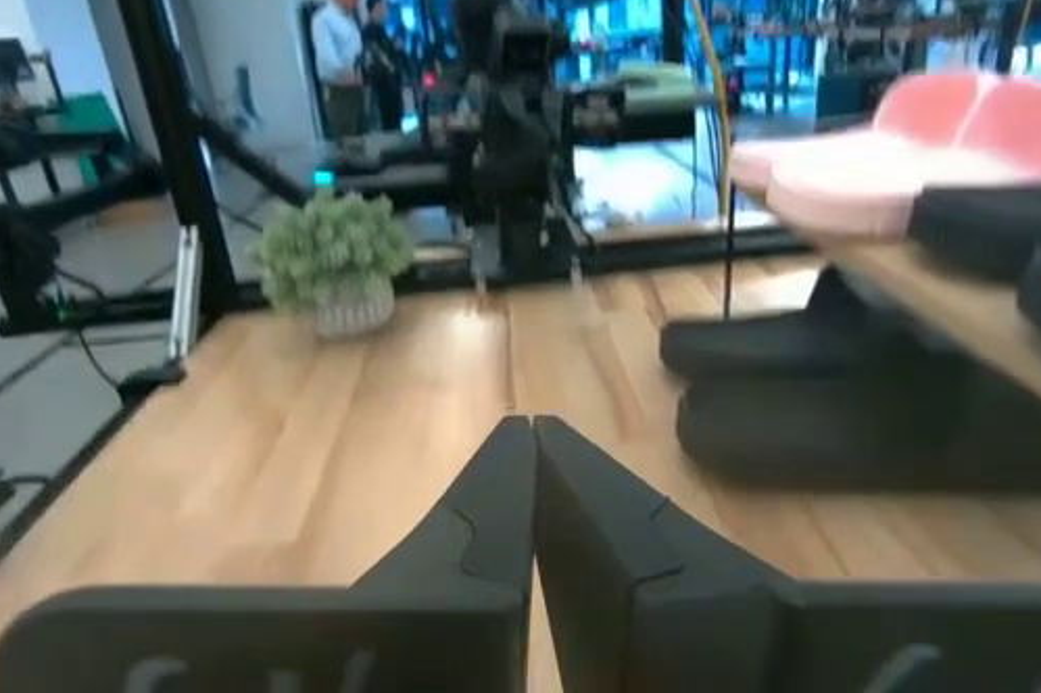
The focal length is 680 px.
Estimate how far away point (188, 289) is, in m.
0.734
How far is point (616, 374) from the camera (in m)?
0.559
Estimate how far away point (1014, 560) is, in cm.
33.6
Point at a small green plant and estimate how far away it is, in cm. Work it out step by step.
Position in the image: (334, 247)
Opposite edges: (258, 265), (404, 227)
Apparent span = sqrt((404 - 258)^2 + (265 - 227)^2) = 151 px
Actual span: about 14.3 cm
Depth = focal length * actual span / apparent span = 680 * 14.3 / 151 = 64.4 cm
